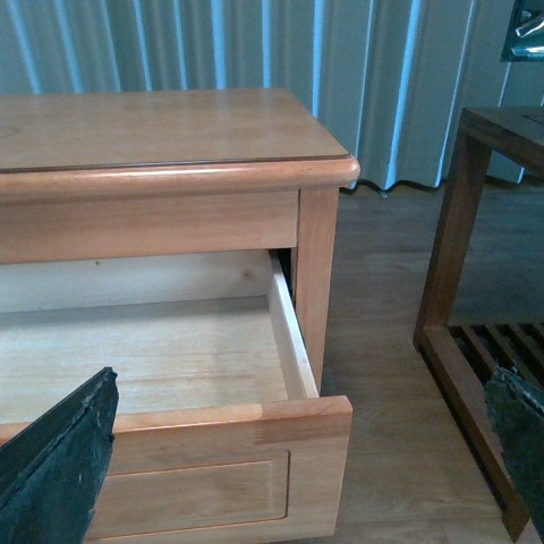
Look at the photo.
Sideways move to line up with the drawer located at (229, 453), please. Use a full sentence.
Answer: Measured sideways from the fingers, the position of the drawer located at (229, 453) is 2.6 cm left.
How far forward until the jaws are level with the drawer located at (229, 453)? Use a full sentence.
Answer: The approach-axis offset between the TCP and the drawer located at (229, 453) is 11.3 cm.
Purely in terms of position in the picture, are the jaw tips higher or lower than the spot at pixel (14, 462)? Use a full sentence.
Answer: In the picture, the jaw tips appear higher than the spot at pixel (14, 462).
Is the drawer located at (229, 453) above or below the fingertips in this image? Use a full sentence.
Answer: In the image, the drawer located at (229, 453) is below the fingertips.
